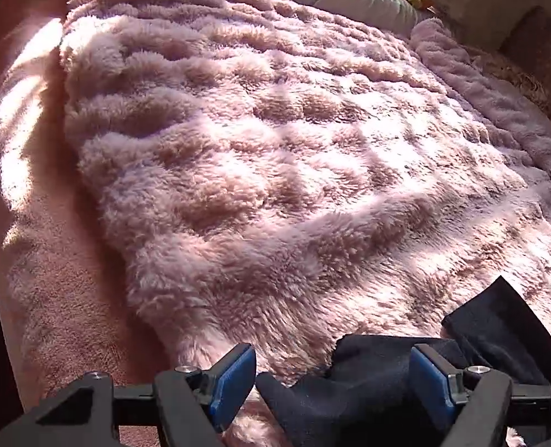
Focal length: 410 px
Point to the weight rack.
I'd need a view that shows the weight rack, and this one doesn't.
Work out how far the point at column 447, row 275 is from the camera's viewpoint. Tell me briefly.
372 millimeters or so.
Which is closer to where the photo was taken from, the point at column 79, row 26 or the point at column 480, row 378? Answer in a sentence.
The point at column 480, row 378 is in front.
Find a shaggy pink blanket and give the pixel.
column 275, row 150
